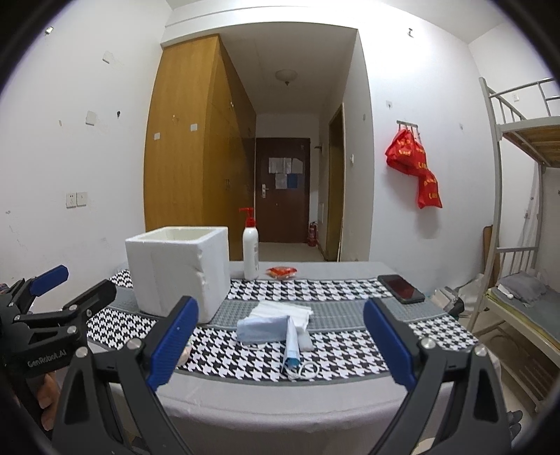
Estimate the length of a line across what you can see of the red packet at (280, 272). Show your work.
Real size ≈ 9.2 cm
Edges: (265, 272), (296, 272)
Size in pixels = 296 − 265 = 31 px
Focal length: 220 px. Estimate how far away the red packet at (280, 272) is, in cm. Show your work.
Distance from the camera = focal length × real size ÷ size in pixels = 220 × 9.2 ÷ 31 = 65.3 cm
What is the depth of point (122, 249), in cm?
130.2
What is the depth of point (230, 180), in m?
2.29
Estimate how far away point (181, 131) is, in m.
1.44
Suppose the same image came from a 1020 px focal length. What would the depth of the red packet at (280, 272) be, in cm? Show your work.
Distance from the camera = focal length × real size ÷ size in pixels = 1020 × 9.2 ÷ 31 = 302.7 cm
